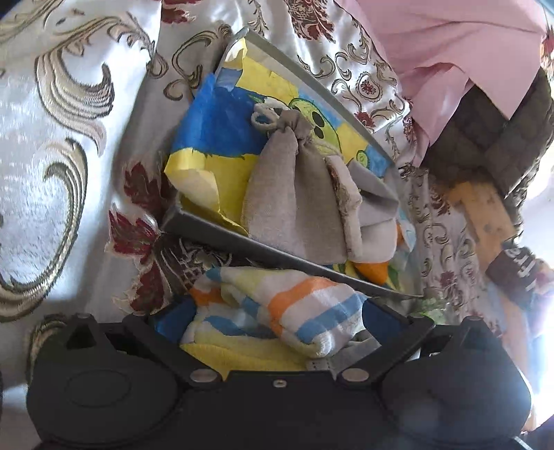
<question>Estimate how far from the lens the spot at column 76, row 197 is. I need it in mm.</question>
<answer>82</answer>
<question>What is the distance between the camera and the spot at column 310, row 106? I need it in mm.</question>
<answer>318</answer>
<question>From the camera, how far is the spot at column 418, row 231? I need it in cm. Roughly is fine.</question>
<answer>51</answer>
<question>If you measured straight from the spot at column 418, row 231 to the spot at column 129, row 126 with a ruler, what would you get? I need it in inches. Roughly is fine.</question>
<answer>22</answer>
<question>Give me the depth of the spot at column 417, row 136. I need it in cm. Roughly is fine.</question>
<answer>60</answer>
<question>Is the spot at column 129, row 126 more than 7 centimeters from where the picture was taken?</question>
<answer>yes</answer>
